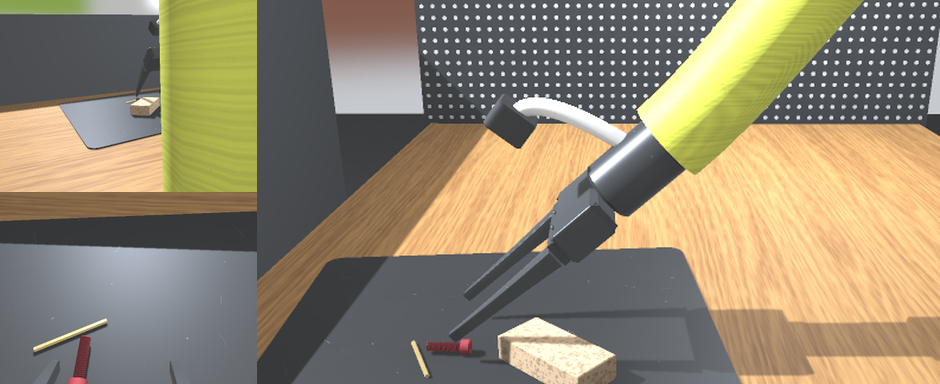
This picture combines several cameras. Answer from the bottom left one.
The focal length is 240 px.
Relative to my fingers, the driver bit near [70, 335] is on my left.
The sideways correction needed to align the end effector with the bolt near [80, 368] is 23 mm to the left.
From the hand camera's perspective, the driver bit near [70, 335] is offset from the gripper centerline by 4 mm up.
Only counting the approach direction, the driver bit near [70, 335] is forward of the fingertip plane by 31 mm.
